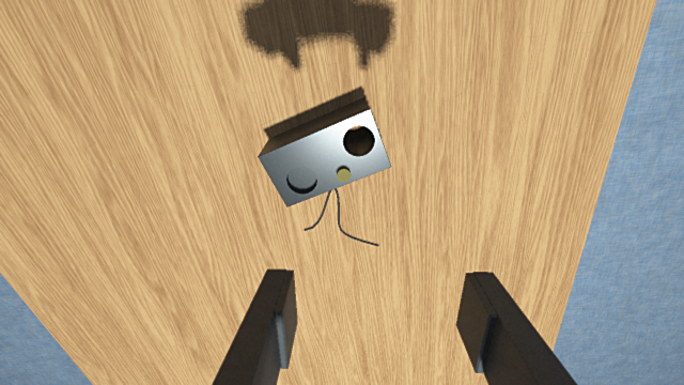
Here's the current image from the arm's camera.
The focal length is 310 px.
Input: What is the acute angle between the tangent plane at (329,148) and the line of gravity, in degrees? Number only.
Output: 90
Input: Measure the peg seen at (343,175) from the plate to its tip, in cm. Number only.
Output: 0.7
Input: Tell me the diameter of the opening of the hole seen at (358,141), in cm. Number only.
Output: 3.3
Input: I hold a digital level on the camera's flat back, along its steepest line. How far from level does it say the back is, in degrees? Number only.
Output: 27
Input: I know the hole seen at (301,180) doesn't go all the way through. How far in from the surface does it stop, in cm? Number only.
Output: 1.1
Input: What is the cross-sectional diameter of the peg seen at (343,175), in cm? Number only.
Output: 1.5
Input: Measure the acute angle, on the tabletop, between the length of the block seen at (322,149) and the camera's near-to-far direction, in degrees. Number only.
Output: 70
